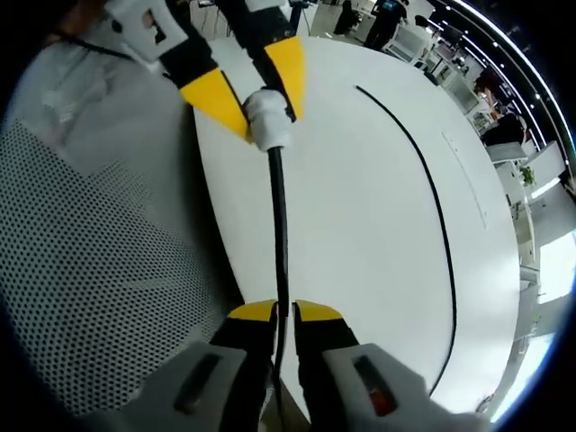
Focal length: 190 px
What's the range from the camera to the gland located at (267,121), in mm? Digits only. 79
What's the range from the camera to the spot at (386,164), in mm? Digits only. 245
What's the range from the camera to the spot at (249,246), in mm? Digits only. 175
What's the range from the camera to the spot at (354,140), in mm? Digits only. 244
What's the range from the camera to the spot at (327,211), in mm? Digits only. 201
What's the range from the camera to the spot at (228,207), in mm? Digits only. 182
